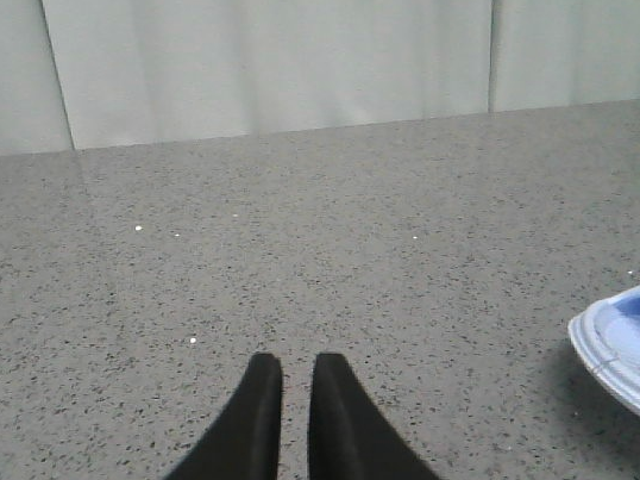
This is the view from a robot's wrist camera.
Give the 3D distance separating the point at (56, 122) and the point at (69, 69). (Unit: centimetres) 5.5 cm.
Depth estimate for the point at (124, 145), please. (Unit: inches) 23.2 in.
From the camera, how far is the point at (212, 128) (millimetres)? 595 mm.
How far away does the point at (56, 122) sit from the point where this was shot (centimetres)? 56.8 cm.
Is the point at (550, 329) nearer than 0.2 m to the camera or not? No.
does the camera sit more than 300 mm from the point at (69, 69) Yes.
